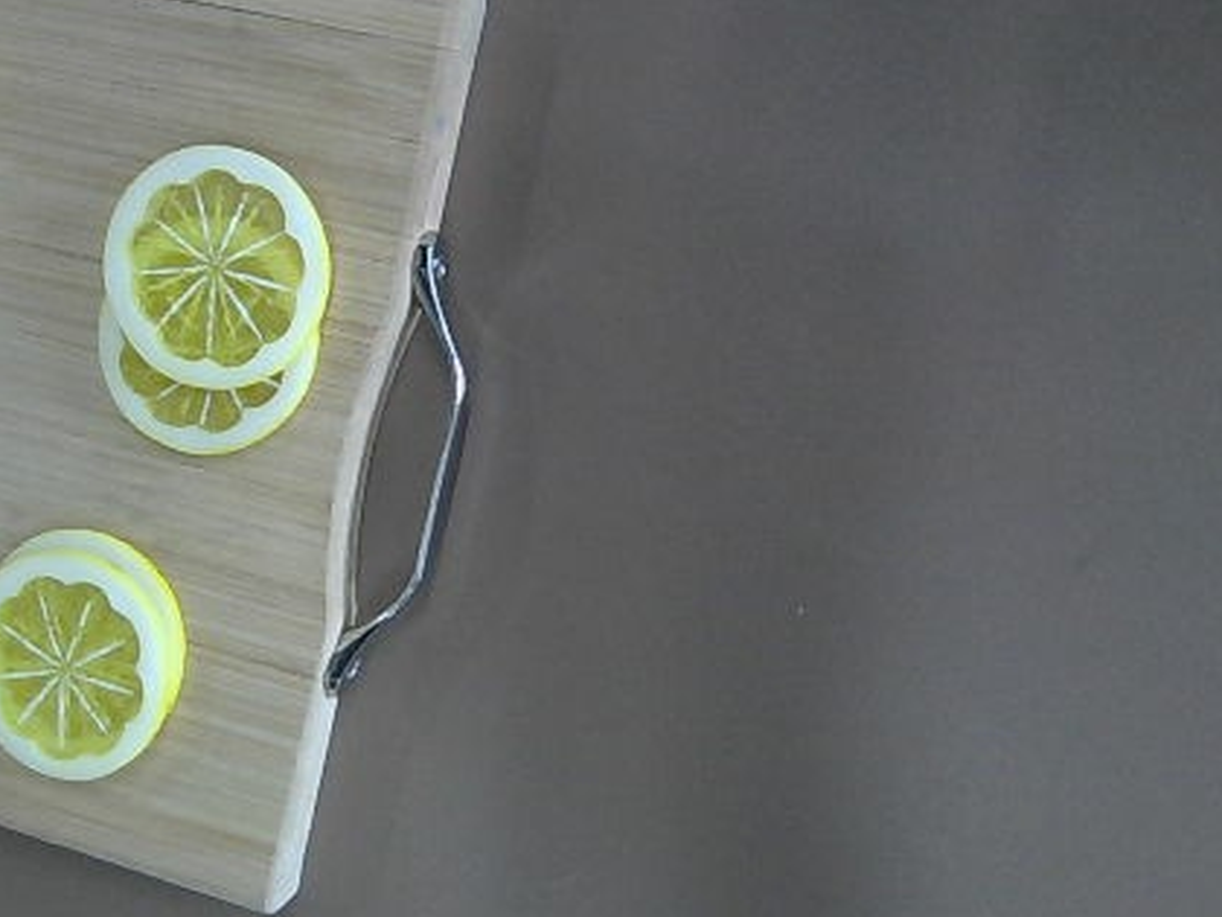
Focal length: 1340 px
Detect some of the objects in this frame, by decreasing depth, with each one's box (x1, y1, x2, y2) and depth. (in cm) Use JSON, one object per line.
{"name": "lemon slice", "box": [99, 309, 320, 457], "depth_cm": 33.6}
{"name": "lemon slice", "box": [105, 146, 332, 390], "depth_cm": 32.7}

